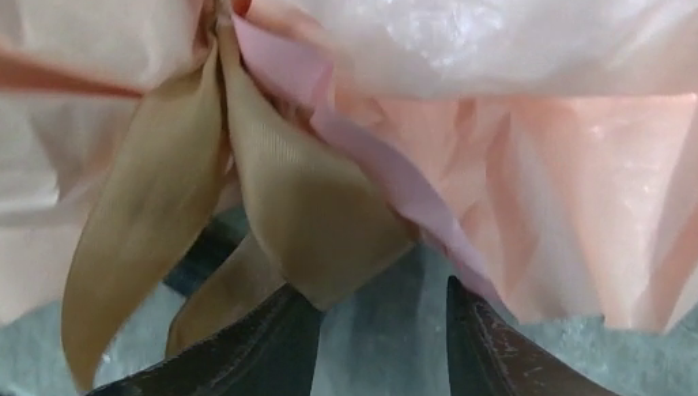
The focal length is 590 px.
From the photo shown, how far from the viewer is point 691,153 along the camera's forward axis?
13.9 cm

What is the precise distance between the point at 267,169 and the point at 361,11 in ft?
0.110

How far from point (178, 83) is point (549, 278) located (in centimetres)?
8.5

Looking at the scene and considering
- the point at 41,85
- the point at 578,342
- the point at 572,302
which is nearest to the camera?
the point at 41,85

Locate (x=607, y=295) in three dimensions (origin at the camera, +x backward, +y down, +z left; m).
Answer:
(-0.144, 0.025, -0.066)

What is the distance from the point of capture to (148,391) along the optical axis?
0.256 ft

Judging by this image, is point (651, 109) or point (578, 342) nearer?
point (651, 109)

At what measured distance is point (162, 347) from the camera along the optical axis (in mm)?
179

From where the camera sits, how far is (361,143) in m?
0.114

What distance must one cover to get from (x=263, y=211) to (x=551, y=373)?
0.060 metres

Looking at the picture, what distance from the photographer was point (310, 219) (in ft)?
0.383

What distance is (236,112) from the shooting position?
0.112 meters

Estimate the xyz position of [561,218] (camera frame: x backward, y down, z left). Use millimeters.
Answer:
(-128, 5, -48)

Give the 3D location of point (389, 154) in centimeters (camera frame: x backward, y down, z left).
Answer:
(-11.4, -0.8, -0.8)

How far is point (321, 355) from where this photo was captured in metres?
0.177

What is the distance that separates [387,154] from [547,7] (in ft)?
0.136

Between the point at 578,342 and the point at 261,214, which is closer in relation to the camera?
the point at 261,214

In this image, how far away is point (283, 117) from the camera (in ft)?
0.379

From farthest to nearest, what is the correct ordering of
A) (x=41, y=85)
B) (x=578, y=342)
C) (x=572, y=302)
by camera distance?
(x=578, y=342)
(x=572, y=302)
(x=41, y=85)

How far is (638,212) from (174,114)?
112mm

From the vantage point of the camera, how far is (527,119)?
0.137m

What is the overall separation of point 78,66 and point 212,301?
0.075 metres

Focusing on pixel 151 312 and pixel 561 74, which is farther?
pixel 151 312
